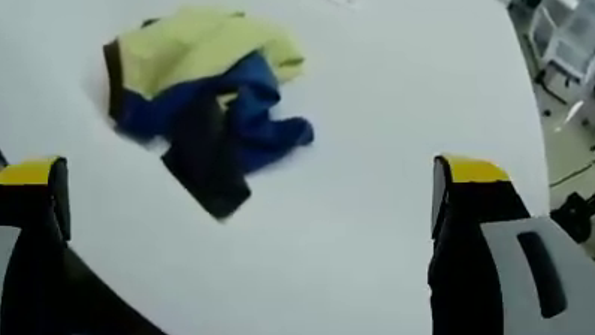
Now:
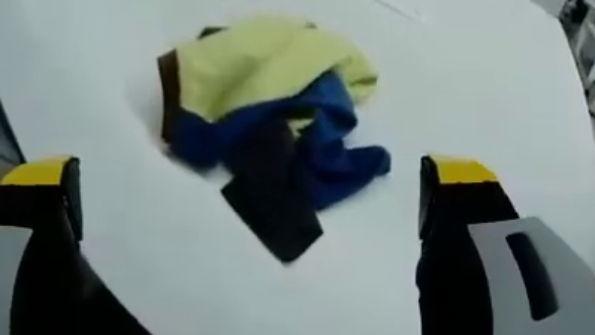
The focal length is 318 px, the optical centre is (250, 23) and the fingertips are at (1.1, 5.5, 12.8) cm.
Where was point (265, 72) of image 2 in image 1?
[195, 55]
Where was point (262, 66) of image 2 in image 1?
[193, 50]
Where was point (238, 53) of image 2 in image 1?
[172, 39]
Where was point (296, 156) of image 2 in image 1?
[225, 126]
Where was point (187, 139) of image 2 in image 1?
[130, 115]
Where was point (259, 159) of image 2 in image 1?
[192, 130]
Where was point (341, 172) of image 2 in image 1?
[266, 140]
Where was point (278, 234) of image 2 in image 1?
[212, 195]
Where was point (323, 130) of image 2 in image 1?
[247, 104]
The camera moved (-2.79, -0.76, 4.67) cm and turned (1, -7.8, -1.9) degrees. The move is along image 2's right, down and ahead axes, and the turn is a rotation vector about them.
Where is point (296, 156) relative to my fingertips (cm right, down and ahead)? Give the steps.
Match in image 1: (225, 126)
Lens distortion: too large to triangulate
Depth by eye ≈ 25.8 cm
Right of the camera ≈ 4.1 cm
Down from the camera ≈ 11.6 cm
From the fingertips = (right, down, depth) - fingertips = (4.1, 11.6, 25.8) - (1.1, 5.5, 12.8) = (3.0, 6.1, 13.0) cm
Is that point where the fingertips would close? no
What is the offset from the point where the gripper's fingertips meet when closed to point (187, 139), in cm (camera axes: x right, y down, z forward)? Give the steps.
Match in image 1: (130, 115)
Lens distortion: significant, but it mostly cancels in the depth
Corrected for the turn = (130, 115) rotated by (-1, 7.8, 1.9) degrees = (174, 114)
Shift in y = 114 - 139 = -25 px
Pixels from centre = 114 - 23 = 91 px
Depth = (focal length · move down - pixels from centre · move ahead) / shift = (318 · (-0.76) - 91 · 4.67) / (-25) = (-241.68 - 424.97) / (-25) = -666.65 / (-25) = 26.7 cm
Right of the camera ≈ -5.6 cm
Down from the camera ≈ 10.5 cm
From the fingertips = (right, down, depth) - fingertips = (-5.6, 10.5, 26.7) - (1.1, 5.5, 12.8) = (-6.7, 5.0, 13.9) cm
Is that point where the fingertips would close? no
